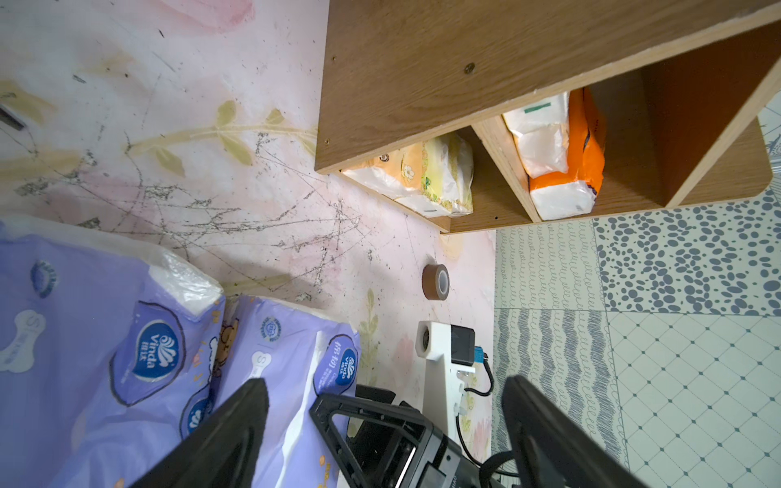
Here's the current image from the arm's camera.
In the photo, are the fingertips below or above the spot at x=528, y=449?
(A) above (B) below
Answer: (A) above
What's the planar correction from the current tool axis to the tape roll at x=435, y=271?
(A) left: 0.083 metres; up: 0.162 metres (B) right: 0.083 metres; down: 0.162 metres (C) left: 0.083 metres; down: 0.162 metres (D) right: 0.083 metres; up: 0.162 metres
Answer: (B) right: 0.083 metres; down: 0.162 metres
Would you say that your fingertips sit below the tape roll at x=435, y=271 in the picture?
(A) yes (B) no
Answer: (A) yes
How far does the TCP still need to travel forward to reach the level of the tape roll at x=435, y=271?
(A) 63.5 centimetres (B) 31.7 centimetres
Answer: (B) 31.7 centimetres
